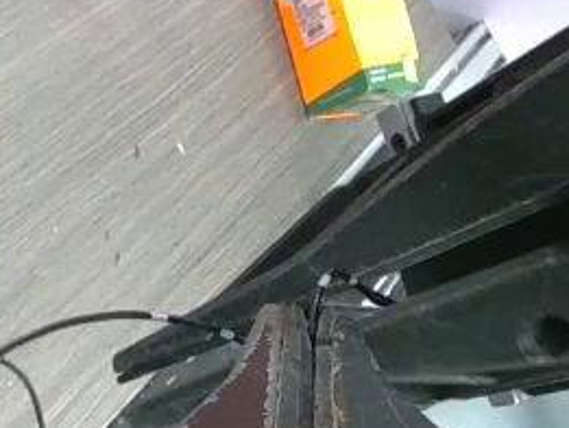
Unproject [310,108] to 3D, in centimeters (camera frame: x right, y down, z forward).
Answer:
(2.1, -8.2, 67.0)

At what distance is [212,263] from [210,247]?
0.011 meters

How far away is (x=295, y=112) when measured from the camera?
664mm

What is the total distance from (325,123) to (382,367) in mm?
537

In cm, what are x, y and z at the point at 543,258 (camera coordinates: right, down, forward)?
(4.5, 0.8, 14.8)

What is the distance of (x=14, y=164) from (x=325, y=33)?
0.845 feet

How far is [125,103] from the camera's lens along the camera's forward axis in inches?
22.18

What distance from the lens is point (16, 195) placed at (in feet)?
1.637

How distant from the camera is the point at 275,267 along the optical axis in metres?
0.164

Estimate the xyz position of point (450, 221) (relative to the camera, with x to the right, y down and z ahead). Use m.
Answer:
(0.030, 0.001, 0.155)

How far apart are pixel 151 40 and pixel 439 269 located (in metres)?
0.453

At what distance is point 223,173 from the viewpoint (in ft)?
1.982

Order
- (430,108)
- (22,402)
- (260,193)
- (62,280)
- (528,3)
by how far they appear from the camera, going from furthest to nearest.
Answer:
(528,3)
(260,193)
(62,280)
(22,402)
(430,108)

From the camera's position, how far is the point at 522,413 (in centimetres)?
75.4

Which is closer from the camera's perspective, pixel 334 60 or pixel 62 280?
pixel 62 280

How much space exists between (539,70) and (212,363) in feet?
0.267

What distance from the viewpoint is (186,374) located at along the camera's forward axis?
0.169 m

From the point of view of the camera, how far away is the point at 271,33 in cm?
66.7

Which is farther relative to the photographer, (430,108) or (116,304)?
(116,304)

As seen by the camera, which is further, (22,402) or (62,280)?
(62,280)

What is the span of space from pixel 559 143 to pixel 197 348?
76 millimetres

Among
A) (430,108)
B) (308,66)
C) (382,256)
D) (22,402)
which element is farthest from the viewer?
(308,66)

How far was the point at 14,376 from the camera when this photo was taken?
47.4cm
